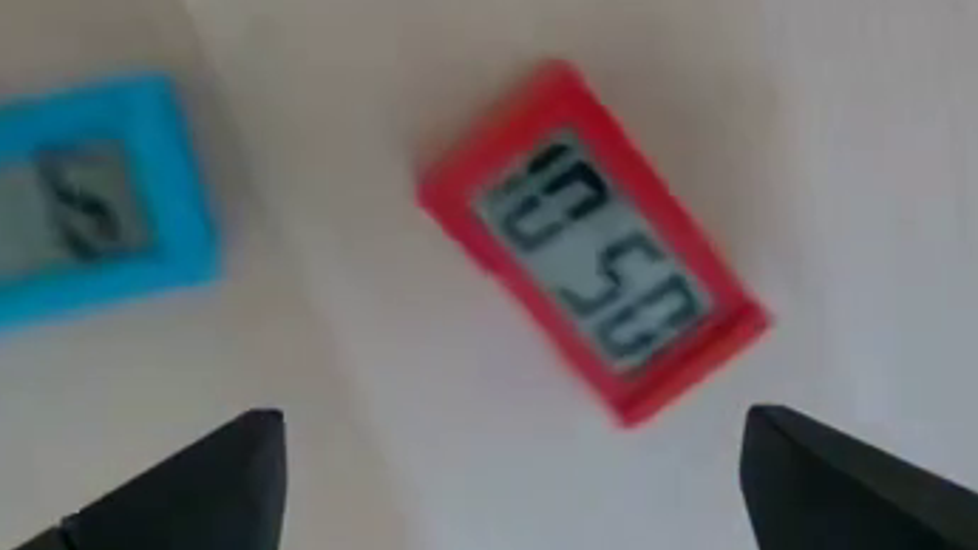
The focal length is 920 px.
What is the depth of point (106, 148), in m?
0.15
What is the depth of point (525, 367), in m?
0.19
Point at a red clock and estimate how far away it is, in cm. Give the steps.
Position in the image: (545, 194)
Endpoints: (484, 120), (700, 379)
Size in the image = √((700 − 484)² + (379 − 120)²) = 337 px
Real size ≈ 6.3 cm
Distance = focal length × real size ÷ size in the image = 920 × 6.3 ÷ 337 = 17.2 cm
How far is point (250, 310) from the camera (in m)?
0.18
